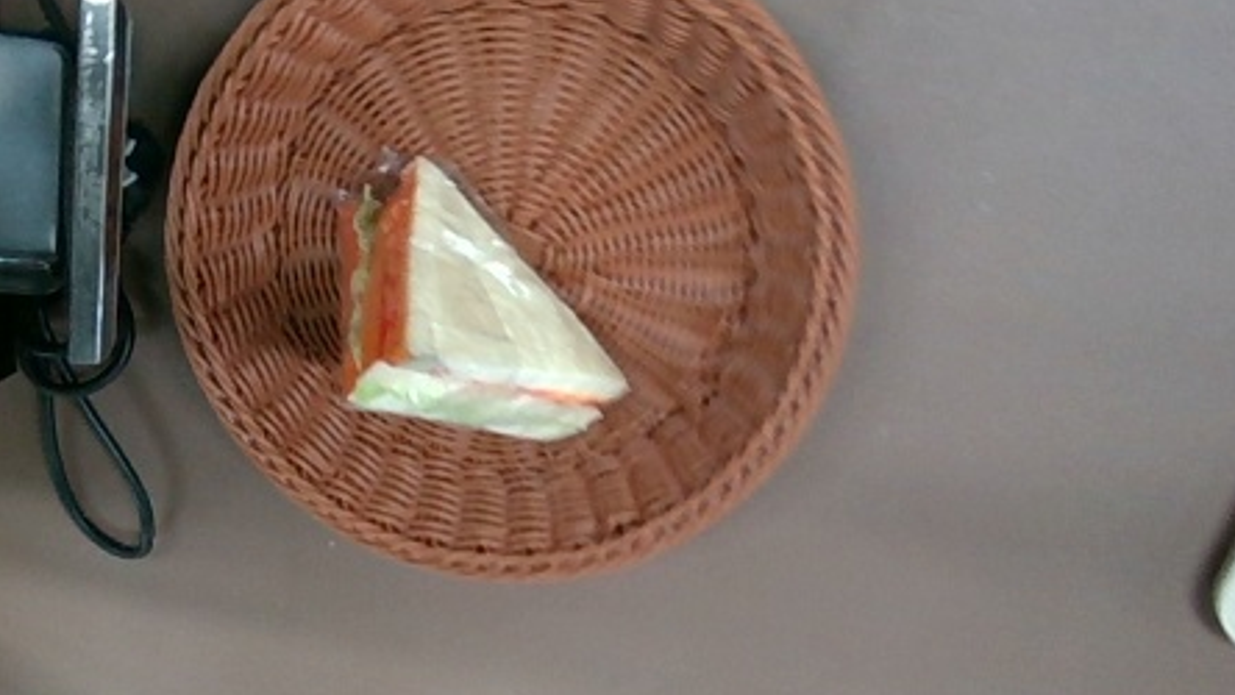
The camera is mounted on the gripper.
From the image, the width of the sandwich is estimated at 0.13 m.
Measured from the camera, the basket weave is 0.46 m away.
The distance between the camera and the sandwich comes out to 0.41 m.
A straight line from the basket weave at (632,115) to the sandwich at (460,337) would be 0.13 m long.
